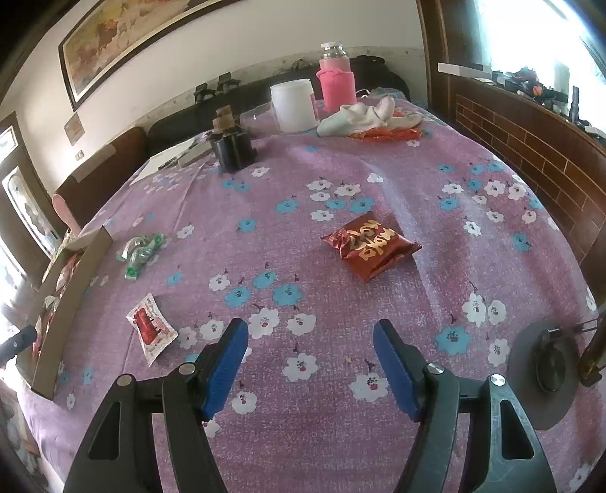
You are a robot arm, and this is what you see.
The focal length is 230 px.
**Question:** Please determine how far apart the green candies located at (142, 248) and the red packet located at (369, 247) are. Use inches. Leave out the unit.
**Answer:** 10.0

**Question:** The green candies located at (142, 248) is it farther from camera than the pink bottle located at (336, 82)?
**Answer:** no

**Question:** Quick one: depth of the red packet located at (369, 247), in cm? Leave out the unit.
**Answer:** 16.0

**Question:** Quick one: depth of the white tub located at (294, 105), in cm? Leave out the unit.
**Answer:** 36.8

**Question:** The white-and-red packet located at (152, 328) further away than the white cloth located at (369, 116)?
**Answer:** no

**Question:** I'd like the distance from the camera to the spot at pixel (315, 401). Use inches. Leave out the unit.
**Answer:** 4.5

